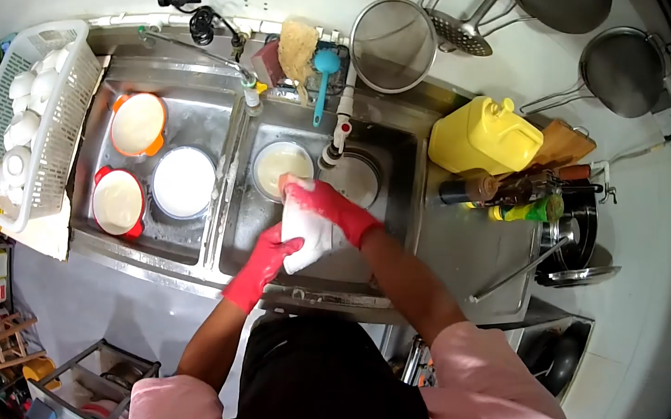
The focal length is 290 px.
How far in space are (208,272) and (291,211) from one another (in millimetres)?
274

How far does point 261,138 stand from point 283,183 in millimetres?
362

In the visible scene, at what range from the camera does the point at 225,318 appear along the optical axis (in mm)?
432

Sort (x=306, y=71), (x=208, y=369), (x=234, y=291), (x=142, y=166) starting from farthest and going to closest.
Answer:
(x=142, y=166) → (x=306, y=71) → (x=234, y=291) → (x=208, y=369)

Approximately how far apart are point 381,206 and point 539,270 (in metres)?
0.73

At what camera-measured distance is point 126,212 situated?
2.347 ft

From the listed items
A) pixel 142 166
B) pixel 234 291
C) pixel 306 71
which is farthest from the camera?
pixel 142 166

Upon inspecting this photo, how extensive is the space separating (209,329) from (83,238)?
537mm

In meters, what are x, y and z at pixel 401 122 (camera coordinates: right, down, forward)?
(0.194, -0.245, 0.771)

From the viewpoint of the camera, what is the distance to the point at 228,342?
1.381 ft

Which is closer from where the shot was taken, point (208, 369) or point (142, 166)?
point (208, 369)

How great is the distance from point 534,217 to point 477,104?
0.32 meters

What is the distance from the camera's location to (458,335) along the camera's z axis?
31.3 cm

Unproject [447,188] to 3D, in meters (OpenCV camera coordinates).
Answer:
(0.320, -0.054, 0.766)

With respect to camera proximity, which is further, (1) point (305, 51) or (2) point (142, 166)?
(2) point (142, 166)

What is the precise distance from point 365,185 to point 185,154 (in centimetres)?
77.9

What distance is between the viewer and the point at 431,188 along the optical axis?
2.483ft

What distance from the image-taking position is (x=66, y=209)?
0.54m

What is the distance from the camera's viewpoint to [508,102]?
44.1 cm

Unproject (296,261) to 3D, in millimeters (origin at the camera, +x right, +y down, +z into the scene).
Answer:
(-79, 107, 577)

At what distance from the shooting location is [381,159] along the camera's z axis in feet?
3.04

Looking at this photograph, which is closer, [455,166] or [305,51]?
[305,51]

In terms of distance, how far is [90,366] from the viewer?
1.02 metres
